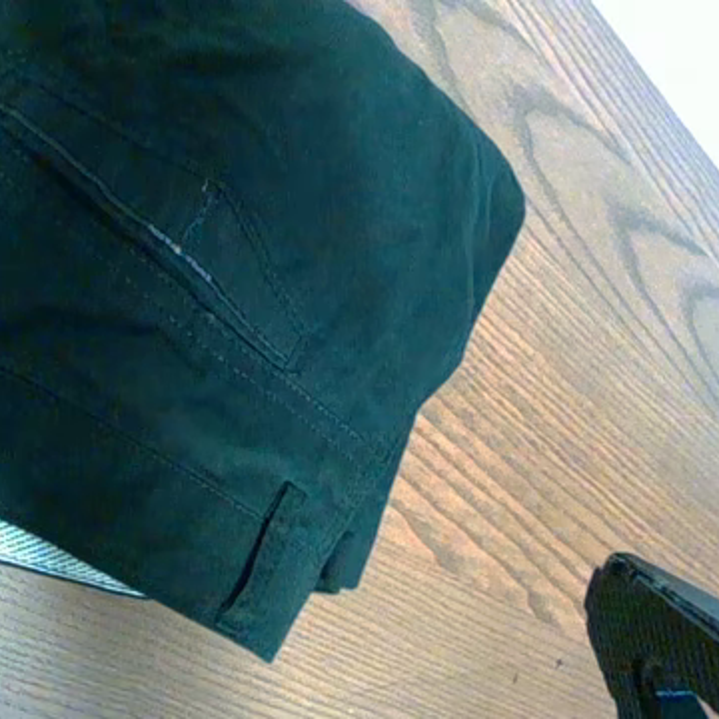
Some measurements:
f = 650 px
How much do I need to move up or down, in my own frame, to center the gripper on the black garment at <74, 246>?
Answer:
18 mm up
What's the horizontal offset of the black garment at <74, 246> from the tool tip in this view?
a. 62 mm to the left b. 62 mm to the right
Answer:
a. 62 mm to the left
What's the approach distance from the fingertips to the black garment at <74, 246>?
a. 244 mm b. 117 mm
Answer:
b. 117 mm
